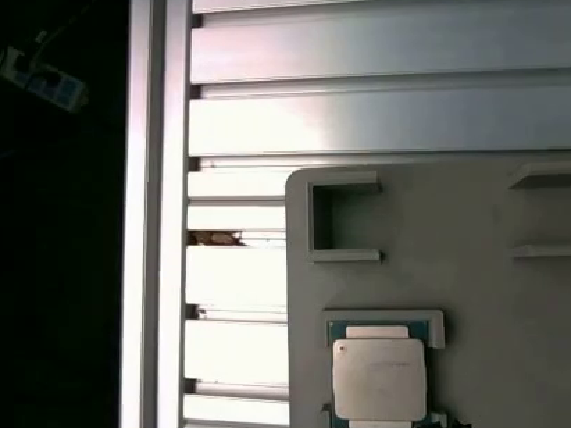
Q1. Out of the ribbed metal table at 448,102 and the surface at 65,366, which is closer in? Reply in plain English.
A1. Depth-wise, of the ribbed metal table at 448,102 and the surface at 65,366, the nearer is the ribbed metal table at 448,102.

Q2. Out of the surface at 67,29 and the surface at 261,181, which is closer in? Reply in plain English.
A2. Depth-wise, of the surface at 67,29 and the surface at 261,181, the nearer is the surface at 261,181.

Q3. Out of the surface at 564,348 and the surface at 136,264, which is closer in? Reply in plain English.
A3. Depth-wise, of the surface at 564,348 and the surface at 136,264, the nearer is the surface at 564,348.

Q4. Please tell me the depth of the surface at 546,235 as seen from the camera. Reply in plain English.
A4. In camera coordinates, the surface at 546,235 has a depth of 256 mm.

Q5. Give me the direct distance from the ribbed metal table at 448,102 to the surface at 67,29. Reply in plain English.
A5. A straight line from the ribbed metal table at 448,102 to the surface at 67,29 would be 1192 mm long.

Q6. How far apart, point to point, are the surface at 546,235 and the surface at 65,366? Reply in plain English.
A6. The direct distance between the surface at 546,235 and the surface at 65,366 works out to 1143 mm.

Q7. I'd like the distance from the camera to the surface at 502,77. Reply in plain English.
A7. The scene depth at the surface at 502,77 is 269 mm.

